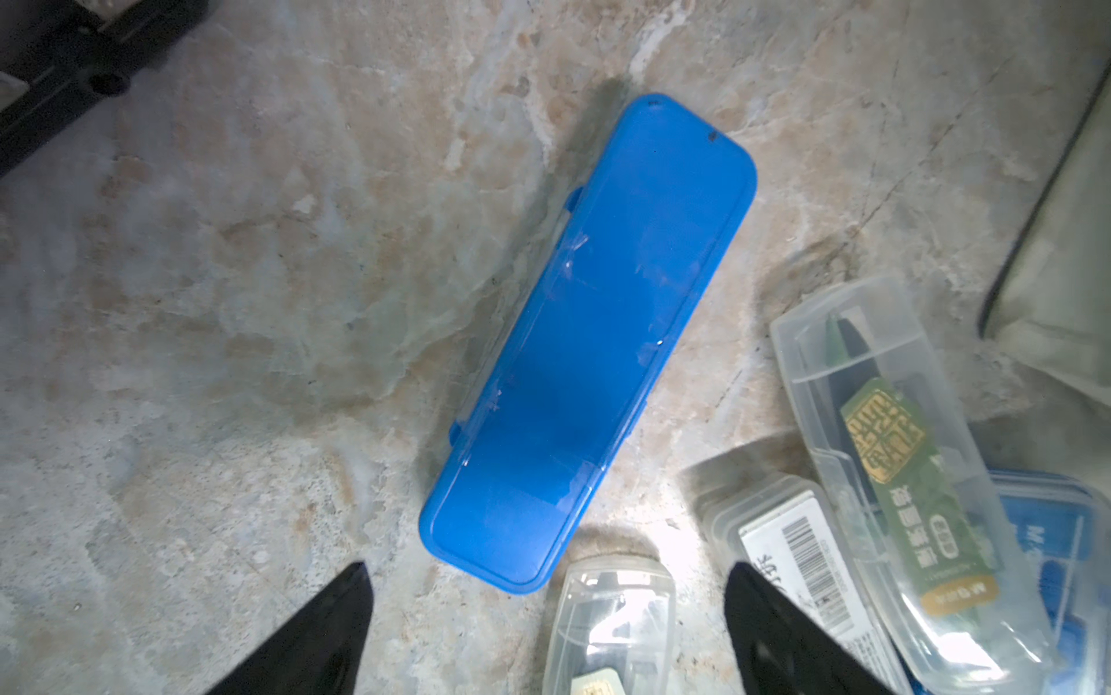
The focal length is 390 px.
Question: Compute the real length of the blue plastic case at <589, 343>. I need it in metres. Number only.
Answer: 0.168

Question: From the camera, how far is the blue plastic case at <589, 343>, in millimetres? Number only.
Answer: 136

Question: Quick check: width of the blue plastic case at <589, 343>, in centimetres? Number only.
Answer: 5.3

